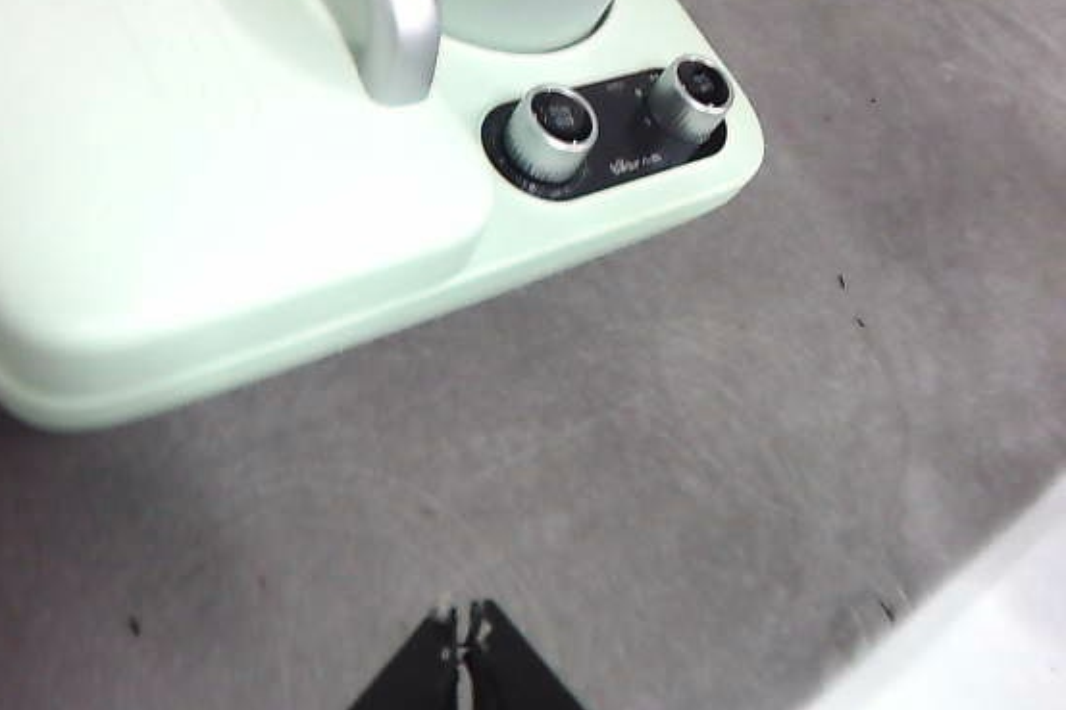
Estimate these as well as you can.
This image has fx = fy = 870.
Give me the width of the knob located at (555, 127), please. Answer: About 3.3 cm, judging by the image.
